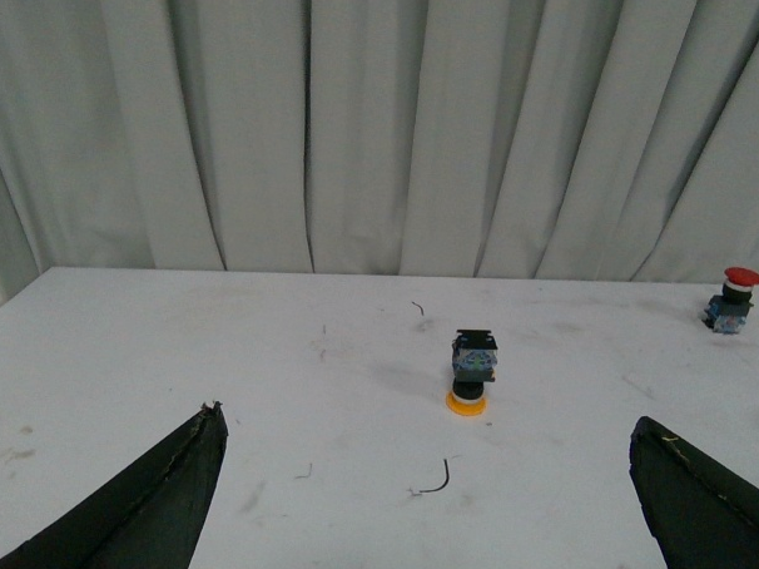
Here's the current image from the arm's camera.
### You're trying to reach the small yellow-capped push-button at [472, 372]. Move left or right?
Looks like right.

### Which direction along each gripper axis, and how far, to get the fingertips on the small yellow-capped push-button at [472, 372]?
Go 0.078 m to the right, 0.205 m down and 0.280 m forward.

